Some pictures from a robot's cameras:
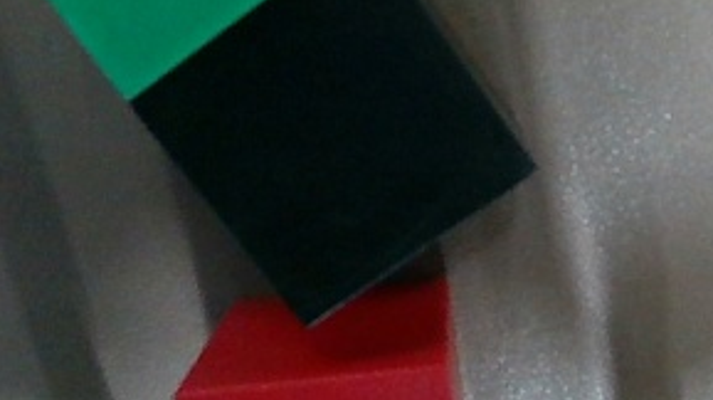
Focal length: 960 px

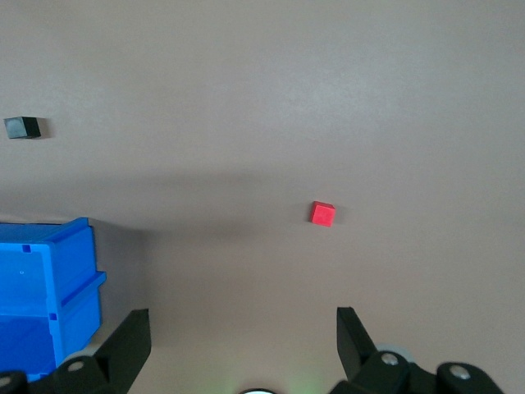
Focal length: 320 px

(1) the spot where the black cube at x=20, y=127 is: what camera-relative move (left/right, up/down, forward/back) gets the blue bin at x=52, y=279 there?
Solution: left 95 mm; up 256 mm; forward 58 mm
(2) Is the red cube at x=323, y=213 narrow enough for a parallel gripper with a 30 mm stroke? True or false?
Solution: false
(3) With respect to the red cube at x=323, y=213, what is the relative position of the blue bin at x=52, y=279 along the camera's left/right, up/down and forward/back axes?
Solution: left 446 mm; down 103 mm; back 69 mm
